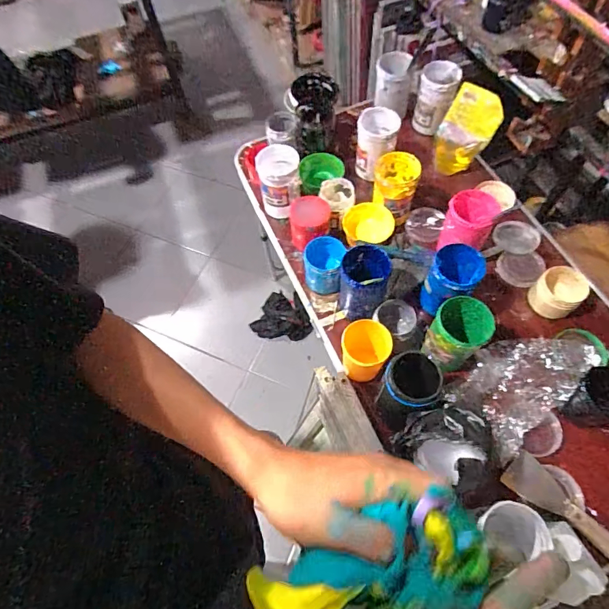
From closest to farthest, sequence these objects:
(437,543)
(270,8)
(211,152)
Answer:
(437,543) < (211,152) < (270,8)

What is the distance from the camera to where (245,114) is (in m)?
2.167

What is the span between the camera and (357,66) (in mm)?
1919

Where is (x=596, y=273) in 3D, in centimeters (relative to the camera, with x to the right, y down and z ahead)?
(110.0, -11.6, 154.1)

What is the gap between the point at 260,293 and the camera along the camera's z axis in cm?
167.3

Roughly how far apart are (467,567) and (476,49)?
4.507ft

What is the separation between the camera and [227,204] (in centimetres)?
201.9

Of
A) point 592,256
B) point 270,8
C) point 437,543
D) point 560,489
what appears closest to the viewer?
point 437,543

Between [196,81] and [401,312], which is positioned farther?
[196,81]

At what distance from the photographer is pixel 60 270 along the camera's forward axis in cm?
35.4

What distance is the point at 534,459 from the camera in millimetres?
732

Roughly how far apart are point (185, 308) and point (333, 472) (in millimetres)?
1512

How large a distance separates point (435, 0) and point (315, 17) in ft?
3.055

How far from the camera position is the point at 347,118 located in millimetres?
1122

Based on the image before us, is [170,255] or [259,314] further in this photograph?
[170,255]

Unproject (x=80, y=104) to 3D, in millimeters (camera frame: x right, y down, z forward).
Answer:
(-1016, -908, 1857)

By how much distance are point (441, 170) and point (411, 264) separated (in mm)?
338

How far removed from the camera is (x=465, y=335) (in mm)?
704

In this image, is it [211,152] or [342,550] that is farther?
[211,152]

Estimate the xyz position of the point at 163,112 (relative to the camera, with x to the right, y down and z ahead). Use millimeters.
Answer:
(-750, -1021, 2181)

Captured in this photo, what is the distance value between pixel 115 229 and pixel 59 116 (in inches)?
22.13

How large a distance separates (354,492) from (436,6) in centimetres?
152.3

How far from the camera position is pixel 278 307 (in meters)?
1.613
